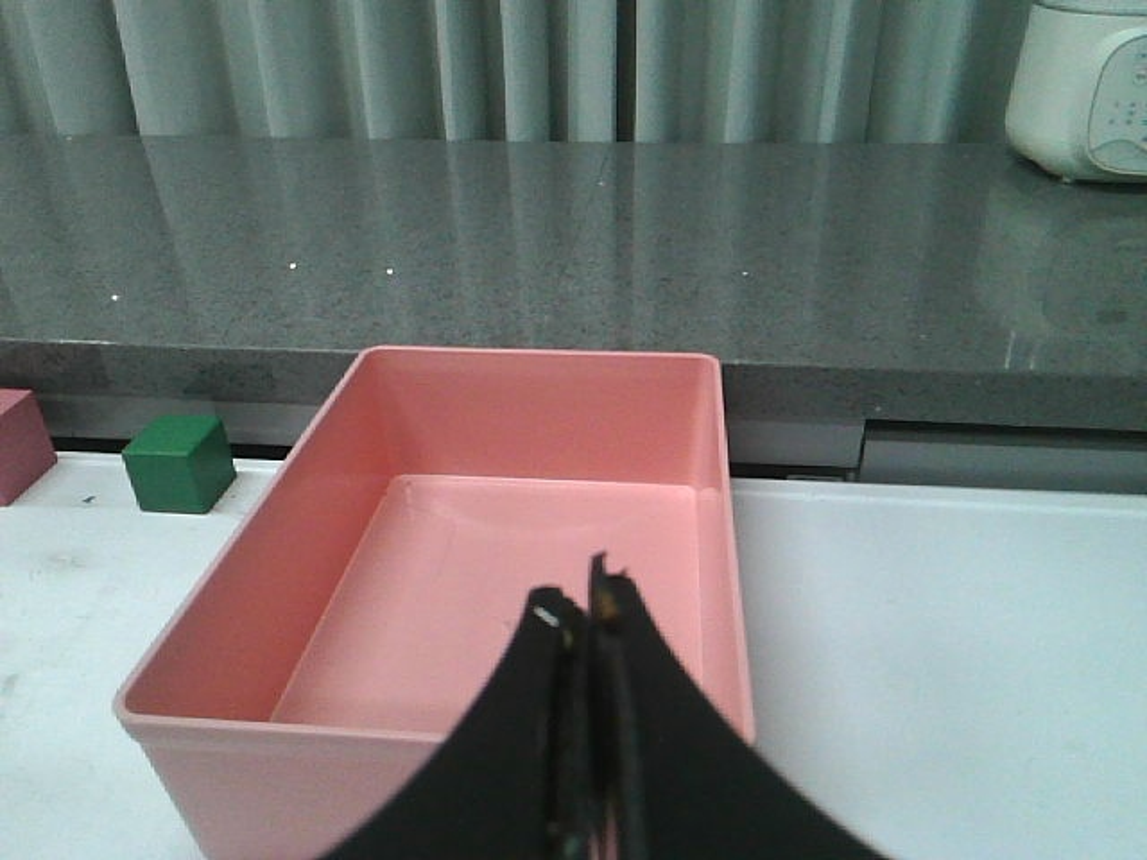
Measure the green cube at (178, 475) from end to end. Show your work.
Actual span ≈ 6.6 cm
Edge pixels: (178, 416), (178, 511)
Span in the image = 511 - 416 = 95 px
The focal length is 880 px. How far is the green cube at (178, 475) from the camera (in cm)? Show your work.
Depth = focal length × actual span / span in the image = 880 × 6.6 / 95 = 61.1 cm
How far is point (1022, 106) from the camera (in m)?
0.943
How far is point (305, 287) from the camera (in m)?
0.714
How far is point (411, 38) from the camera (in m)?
1.147
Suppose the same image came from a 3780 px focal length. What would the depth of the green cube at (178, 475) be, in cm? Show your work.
Depth = focal length × actual span / span in the image = 3780 × 6.6 / 95 = 262.6 cm
